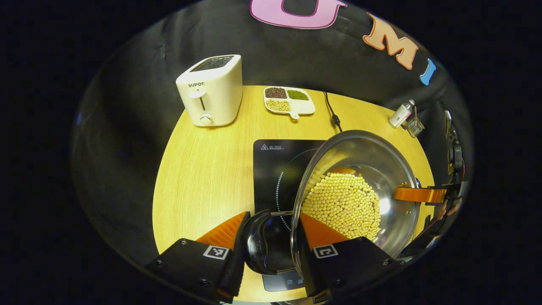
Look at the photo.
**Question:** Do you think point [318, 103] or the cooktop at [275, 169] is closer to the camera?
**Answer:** The cooktop at [275, 169].

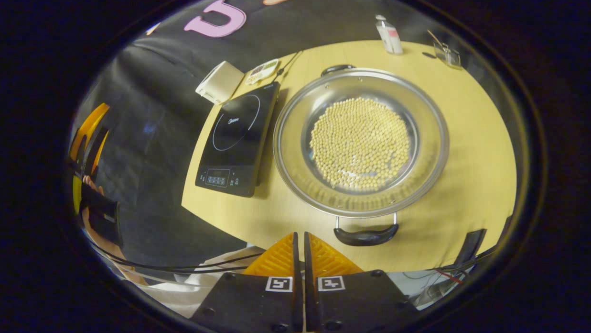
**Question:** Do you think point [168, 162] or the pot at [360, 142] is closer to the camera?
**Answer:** The pot at [360, 142].

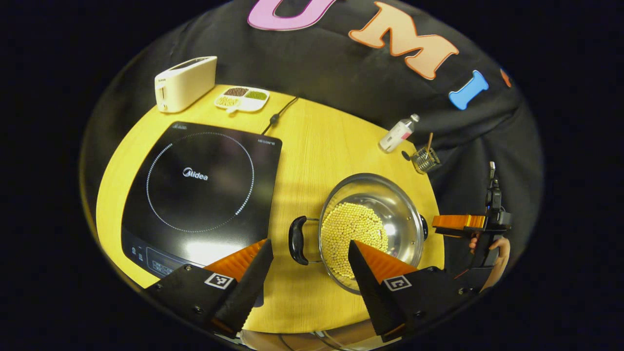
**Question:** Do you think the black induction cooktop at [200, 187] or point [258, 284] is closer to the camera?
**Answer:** Point [258, 284].

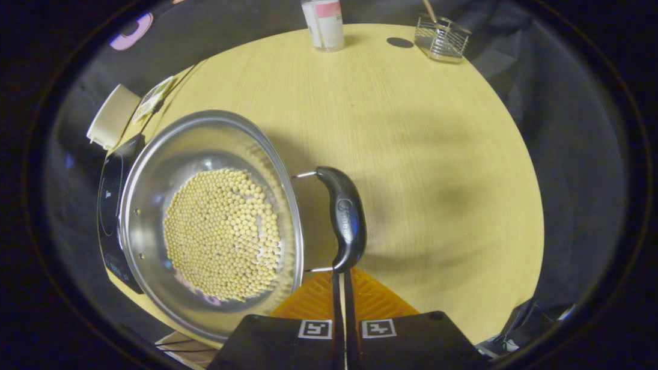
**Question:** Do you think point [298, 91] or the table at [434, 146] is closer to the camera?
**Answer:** The table at [434, 146].

